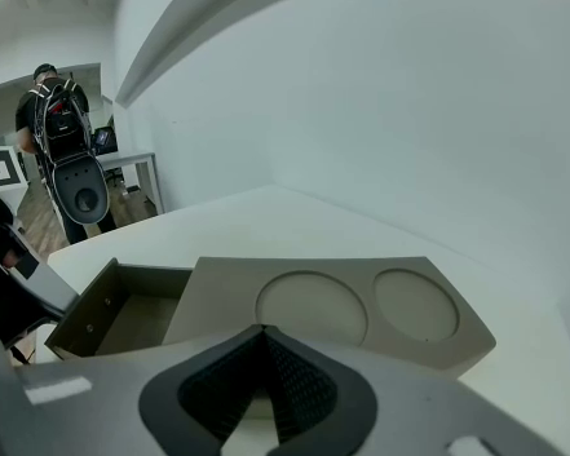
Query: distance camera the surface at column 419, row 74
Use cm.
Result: 27.2 cm.
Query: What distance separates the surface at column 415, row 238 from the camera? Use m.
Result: 0.357 m.
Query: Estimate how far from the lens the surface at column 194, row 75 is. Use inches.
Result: 29.1 in.
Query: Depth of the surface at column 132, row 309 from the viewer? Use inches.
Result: 7.0 in.
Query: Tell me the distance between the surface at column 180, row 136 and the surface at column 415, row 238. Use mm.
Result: 1259 mm.
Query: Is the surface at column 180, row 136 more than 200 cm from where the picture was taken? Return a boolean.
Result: False
